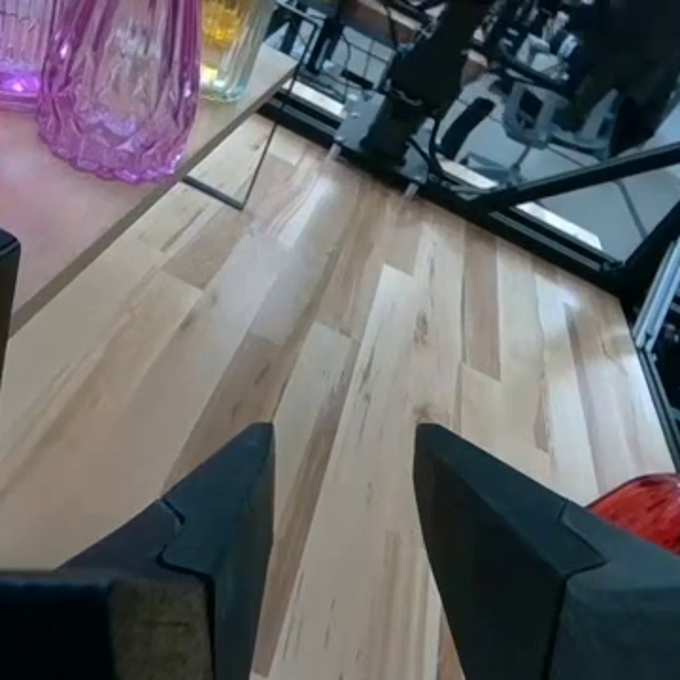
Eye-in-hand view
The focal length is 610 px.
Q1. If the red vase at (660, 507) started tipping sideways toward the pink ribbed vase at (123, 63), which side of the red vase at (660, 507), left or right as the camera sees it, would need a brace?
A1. Left

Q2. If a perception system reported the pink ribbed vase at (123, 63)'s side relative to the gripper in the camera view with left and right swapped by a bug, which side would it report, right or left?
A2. Right

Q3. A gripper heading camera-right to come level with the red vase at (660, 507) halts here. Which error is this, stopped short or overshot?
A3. Stopped short

